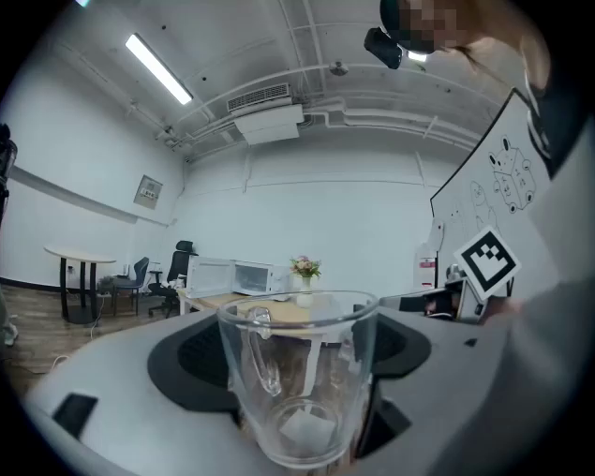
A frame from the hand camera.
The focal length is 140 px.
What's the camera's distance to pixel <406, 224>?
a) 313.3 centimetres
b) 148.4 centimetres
b
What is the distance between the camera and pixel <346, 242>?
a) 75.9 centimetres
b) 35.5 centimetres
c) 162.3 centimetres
c
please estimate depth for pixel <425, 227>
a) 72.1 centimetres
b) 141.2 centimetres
b
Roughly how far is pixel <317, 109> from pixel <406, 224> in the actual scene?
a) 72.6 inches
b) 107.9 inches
a
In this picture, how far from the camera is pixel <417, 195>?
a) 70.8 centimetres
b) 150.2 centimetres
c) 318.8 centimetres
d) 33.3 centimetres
b
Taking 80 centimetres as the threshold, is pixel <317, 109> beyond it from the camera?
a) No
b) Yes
b
